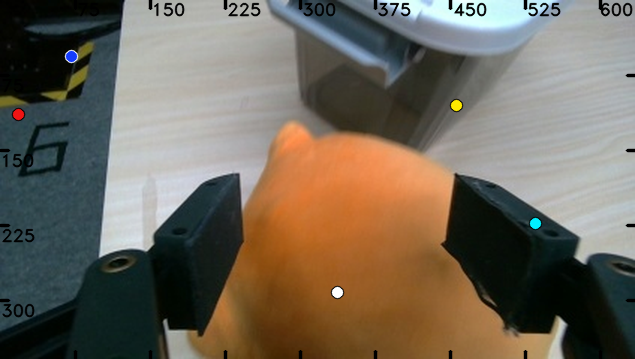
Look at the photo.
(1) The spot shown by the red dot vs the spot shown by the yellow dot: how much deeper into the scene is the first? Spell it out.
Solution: Eighty-four centimetres.
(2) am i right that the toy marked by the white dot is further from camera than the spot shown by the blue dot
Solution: No.
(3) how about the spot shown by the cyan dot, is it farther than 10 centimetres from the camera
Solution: No.
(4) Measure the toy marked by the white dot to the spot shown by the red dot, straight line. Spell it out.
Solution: One hundred forty centimetres.
